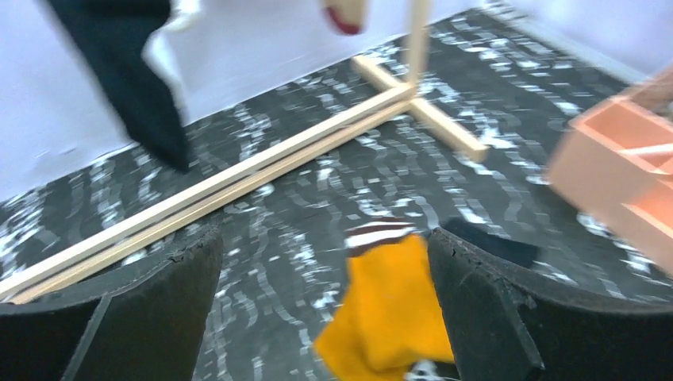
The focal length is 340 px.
Input: Align with the mustard sock located at (392, 313): left or right?
Output: Right
Input: I want to know how far the mustard sock located at (392, 313) is from the camera.
Output: 287 mm
